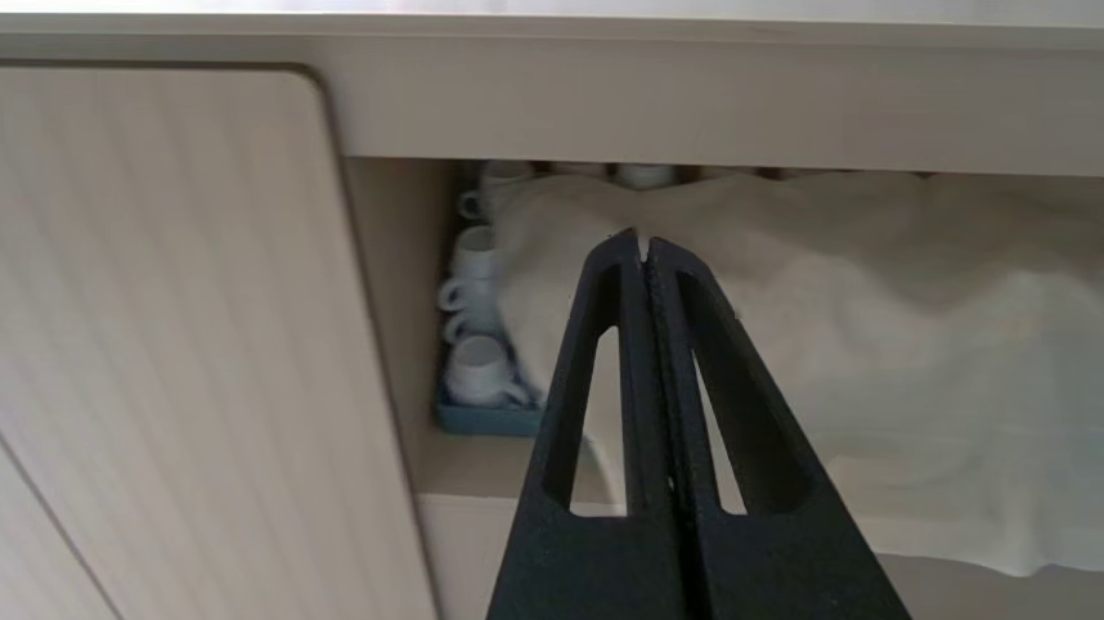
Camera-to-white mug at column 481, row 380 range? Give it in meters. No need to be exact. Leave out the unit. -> 0.89
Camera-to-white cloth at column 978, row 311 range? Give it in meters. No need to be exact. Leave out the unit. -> 0.77
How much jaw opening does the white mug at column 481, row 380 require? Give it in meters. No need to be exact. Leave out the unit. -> 0.08
